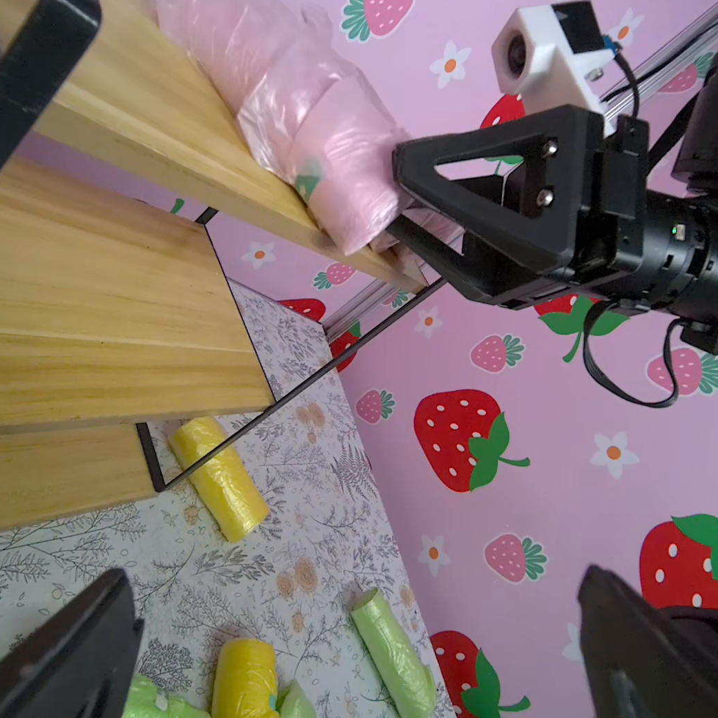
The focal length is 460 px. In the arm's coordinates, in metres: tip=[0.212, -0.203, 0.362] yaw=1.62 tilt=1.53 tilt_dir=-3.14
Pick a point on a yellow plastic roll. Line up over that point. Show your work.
Yellow plastic roll: at (246, 661)
Spot straight below the gripper: left of the picture
Gap right in the picture ~ 0.196 m
Gap up in the picture ~ 0.157 m
Picture right, in the arm's axes = (cos(yaw), sin(yaw)) = (cos(1.62), sin(1.62)) = (-0.049, 0.999)
Picture up, in the arm's axes = (-sin(yaw), cos(yaw)) = (-0.999, -0.049)
Move = gap right * picture right + gap up * picture up = 0.196 * (-0.049, 0.999) + 0.157 * (-0.999, -0.049) = (-0.166, 0.188) m
New position = tip + move = (0.212, -0.203) + (-0.166, 0.188) = (0.046, -0.015) m
Distance to move = sqrt((-0.166)**2 + 0.188**2) = 0.251 m
Lined up already (within 0.02 m)? 0.251 >= 0.02, so no
